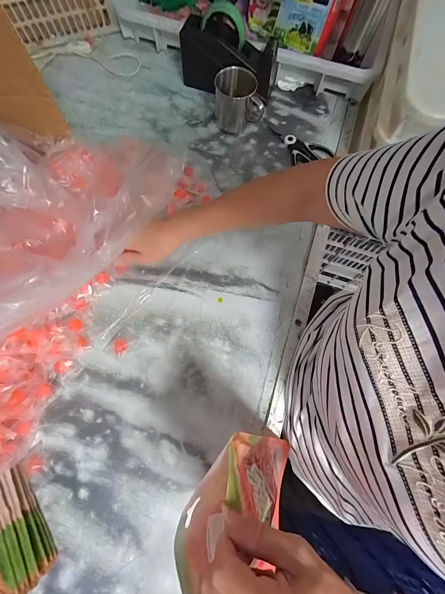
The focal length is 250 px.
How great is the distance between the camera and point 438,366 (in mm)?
194

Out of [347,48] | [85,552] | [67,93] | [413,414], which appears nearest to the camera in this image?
[413,414]

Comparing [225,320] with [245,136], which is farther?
[245,136]

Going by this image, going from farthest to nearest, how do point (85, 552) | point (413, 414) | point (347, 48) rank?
point (347, 48)
point (85, 552)
point (413, 414)

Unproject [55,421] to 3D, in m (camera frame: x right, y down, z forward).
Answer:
(-0.247, 0.184, 0.366)

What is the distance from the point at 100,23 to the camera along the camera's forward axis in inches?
23.58

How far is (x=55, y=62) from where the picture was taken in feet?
1.92

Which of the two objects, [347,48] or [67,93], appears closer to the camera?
[347,48]

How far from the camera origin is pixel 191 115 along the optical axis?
56.0 cm

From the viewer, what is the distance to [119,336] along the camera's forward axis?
401 mm

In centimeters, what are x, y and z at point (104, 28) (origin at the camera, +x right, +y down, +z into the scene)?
(-28.9, -65.7, 60.8)

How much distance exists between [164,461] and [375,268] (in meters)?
0.37

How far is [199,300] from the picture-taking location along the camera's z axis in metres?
0.43

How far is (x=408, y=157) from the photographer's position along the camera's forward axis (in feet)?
0.73

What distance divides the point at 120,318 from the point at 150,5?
2.428 ft

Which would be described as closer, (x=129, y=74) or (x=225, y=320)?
(x=225, y=320)

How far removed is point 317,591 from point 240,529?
57 mm

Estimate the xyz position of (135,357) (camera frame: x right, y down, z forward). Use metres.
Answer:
(-0.138, 0.096, 0.395)

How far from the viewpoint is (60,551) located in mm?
320

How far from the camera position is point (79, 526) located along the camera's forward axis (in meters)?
0.33

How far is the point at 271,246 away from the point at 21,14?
29.56 inches

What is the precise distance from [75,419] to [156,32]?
81.7cm

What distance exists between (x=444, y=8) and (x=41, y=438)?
4.144ft
